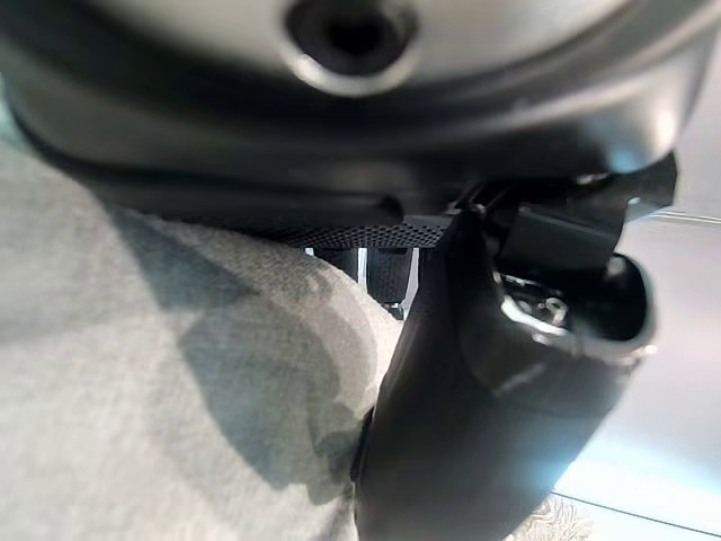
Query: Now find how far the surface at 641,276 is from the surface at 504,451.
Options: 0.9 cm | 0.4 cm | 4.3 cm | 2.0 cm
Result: 4.3 cm
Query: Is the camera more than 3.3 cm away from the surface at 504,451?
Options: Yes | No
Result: Yes
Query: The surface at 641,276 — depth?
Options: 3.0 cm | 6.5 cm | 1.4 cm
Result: 6.5 cm
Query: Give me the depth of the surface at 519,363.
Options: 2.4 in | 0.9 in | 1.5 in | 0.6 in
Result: 2.4 in
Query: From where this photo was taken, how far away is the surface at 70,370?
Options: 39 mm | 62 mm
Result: 62 mm
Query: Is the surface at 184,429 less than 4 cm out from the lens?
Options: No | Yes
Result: No
